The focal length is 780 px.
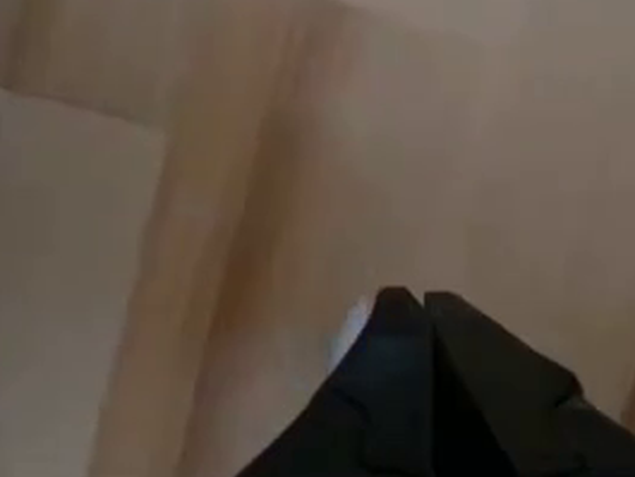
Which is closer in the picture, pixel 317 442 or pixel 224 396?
pixel 317 442

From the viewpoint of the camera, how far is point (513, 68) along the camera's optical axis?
12.4cm

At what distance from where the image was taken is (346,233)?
125 mm

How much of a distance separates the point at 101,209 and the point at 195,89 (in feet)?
0.074

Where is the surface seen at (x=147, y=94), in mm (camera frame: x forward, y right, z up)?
(115, -25, 21)

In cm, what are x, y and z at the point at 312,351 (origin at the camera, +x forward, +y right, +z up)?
(12.8, 0.0, -1.8)

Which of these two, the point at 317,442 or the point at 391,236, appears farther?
the point at 391,236

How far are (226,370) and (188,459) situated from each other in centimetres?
1.6

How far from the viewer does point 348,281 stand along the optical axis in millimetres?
127

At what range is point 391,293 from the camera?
11.3 cm

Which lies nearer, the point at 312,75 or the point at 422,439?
the point at 422,439

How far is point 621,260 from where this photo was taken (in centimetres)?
13.5

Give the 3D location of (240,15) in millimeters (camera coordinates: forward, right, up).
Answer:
(115, -11, 33)

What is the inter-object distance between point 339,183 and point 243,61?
0.024 meters

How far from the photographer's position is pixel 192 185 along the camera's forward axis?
0.390ft

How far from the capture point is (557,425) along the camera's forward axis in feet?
0.219

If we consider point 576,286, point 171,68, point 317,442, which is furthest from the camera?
point 576,286

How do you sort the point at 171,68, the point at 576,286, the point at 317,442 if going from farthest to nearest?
the point at 576,286 > the point at 171,68 > the point at 317,442

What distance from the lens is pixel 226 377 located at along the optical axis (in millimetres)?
127

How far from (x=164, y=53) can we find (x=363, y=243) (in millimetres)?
42

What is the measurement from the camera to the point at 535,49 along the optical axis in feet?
0.407
